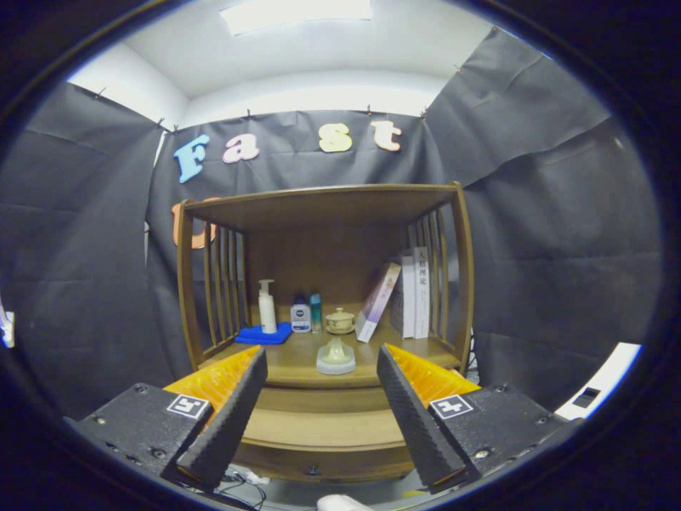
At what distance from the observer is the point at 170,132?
101.8 cm

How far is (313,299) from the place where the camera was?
2.189 ft

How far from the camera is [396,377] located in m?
0.101

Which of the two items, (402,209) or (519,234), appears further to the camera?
(519,234)

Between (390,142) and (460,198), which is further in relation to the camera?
(390,142)

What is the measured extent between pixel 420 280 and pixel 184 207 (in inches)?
22.77

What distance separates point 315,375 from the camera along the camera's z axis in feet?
1.225

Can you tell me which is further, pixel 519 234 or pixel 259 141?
pixel 259 141

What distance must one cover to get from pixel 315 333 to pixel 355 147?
1.186m

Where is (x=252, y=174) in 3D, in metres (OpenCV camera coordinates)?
(-0.481, -0.518, 1.132)

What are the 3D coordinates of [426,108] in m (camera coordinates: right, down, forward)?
(0.646, -1.216, 1.213)

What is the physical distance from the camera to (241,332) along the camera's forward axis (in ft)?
1.827

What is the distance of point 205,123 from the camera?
110.6 centimetres

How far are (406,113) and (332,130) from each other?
0.663 meters

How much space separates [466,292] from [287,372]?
15.18 inches

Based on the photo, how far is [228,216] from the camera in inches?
18.84

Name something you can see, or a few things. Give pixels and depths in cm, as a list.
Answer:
- blue label (300, 314): 66.7 cm
- blue cloth (259, 337): 55.4 cm
- small cream lidded cup (340, 321): 62.5 cm

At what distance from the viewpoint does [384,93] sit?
139.4 cm
